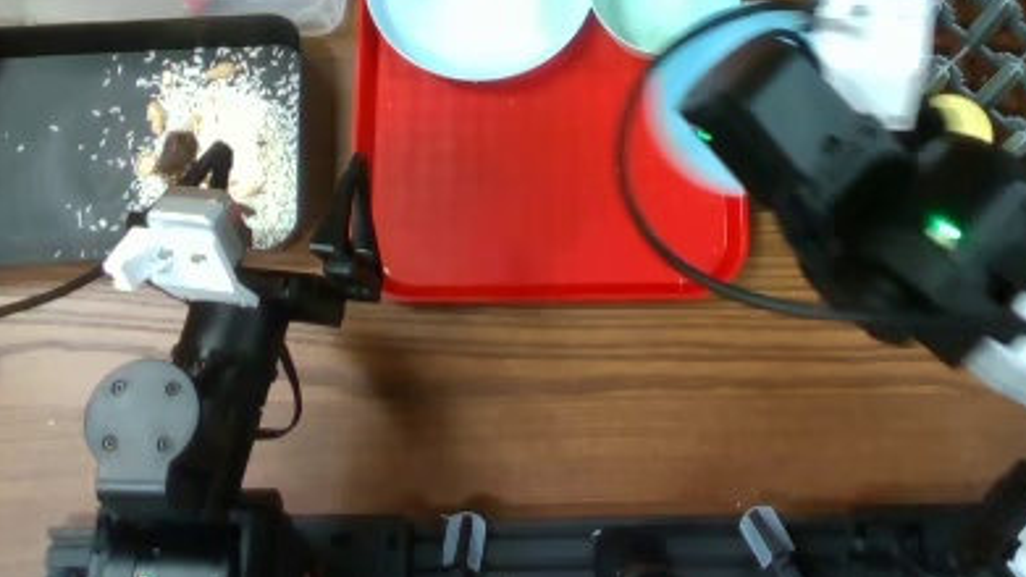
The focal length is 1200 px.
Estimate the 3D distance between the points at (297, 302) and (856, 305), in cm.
33.6
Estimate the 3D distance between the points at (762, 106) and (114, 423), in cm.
35.1
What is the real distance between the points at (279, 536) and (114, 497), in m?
0.146
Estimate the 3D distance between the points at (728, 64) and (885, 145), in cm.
8.0
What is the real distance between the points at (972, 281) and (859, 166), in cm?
8.0
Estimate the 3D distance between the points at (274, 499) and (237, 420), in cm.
7.2
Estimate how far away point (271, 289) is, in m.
0.672
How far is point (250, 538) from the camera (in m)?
0.640
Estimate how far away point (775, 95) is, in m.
0.505
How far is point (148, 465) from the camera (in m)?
0.578
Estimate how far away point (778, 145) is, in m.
0.507
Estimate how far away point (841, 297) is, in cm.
48.8
